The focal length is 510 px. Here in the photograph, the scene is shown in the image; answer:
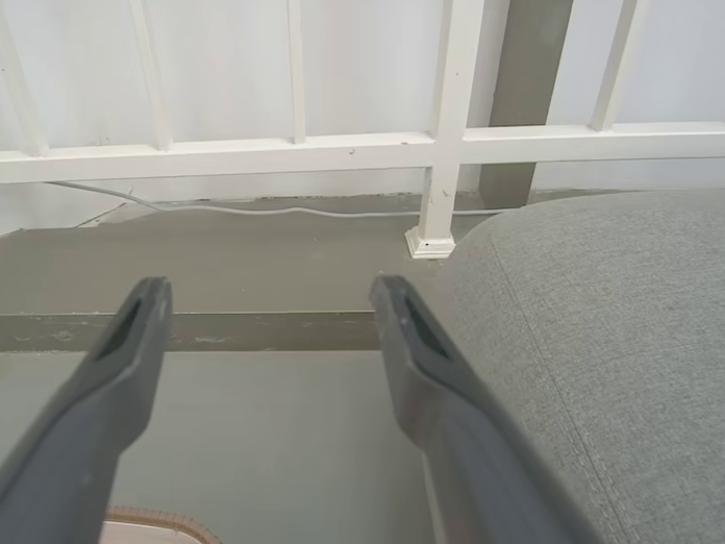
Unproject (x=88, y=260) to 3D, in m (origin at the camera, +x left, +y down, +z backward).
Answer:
(0.452, -0.018, -0.781)

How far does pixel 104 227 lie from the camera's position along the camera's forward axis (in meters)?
0.868

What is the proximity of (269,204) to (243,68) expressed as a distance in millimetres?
247

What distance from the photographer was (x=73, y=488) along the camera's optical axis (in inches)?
2.44

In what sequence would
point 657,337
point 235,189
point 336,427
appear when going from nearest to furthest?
point 657,337
point 336,427
point 235,189

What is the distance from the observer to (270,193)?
3.143 ft

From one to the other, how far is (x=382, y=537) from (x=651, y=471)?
0.355 m

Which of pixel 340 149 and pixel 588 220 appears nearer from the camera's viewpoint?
pixel 588 220

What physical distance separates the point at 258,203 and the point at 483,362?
672mm

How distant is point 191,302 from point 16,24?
0.536 metres

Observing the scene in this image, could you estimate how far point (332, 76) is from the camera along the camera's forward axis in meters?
0.892

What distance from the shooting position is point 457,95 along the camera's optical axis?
0.685 m

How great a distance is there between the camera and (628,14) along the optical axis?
0.665m

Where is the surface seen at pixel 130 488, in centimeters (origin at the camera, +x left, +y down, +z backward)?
(26.0, 24.7, -54.8)

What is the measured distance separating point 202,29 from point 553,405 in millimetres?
797

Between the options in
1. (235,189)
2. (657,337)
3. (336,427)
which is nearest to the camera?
(657,337)

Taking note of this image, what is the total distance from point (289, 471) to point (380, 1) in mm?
718

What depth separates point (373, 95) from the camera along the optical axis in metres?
0.922

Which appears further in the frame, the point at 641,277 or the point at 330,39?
the point at 330,39

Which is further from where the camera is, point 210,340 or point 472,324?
point 210,340

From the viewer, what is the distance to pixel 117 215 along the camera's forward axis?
91.1cm

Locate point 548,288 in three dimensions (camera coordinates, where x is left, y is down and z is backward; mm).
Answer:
(-115, 10, -355)

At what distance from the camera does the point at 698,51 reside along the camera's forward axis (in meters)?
0.861
